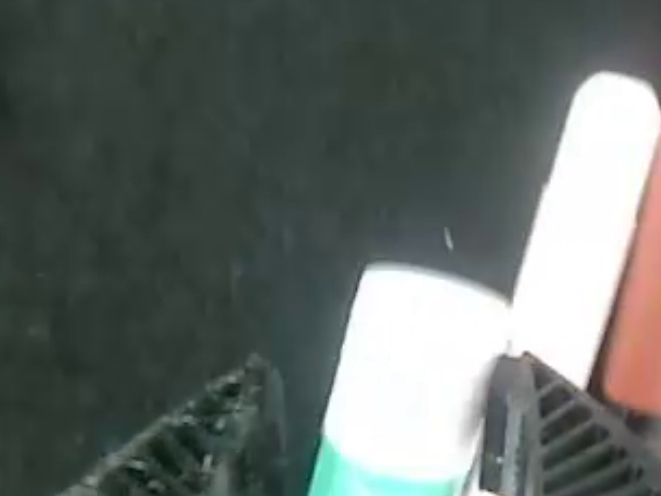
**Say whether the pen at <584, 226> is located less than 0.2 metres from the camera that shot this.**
yes

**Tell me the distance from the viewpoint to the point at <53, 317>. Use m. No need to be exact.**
~0.14 metres

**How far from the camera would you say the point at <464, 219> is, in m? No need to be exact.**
~0.13 metres

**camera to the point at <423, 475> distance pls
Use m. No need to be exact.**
~0.12 metres

